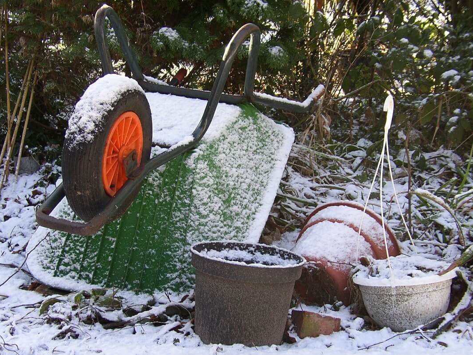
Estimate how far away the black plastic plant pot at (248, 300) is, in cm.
133.6
